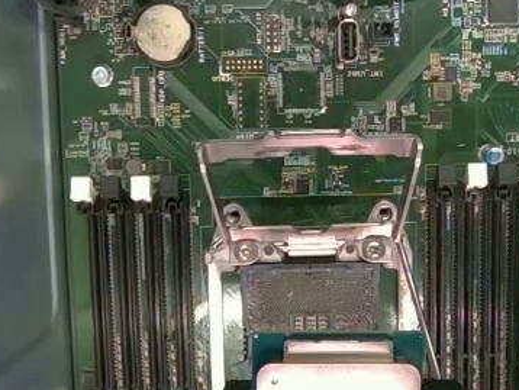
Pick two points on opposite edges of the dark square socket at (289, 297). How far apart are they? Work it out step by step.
True size: about 5.0 cm
Edges: (242, 297), (377, 297)
Size in pixels = 377 - 242 = 135 px
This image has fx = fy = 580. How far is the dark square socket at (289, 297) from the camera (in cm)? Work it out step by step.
Depth = focal length * true size / size in pixels = 580 * 5.0 / 135 = 21.5 cm
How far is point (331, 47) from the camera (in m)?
0.21
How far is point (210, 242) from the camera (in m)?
0.21
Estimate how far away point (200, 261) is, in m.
0.22
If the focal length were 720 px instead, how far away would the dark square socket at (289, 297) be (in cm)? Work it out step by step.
Depth = focal length * true size / size in pixels = 720 * 5.0 / 135 = 26.7 cm
